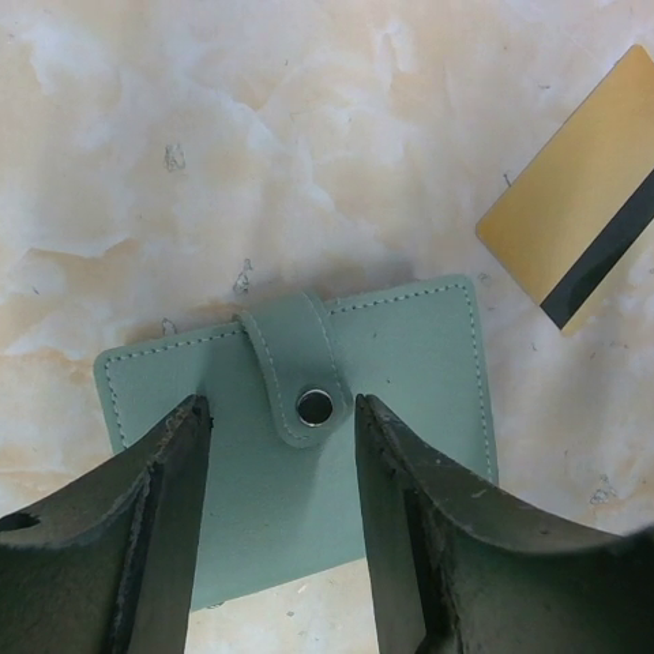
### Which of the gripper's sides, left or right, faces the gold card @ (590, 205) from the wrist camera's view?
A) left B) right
B

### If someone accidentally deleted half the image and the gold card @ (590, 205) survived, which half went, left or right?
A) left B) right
A

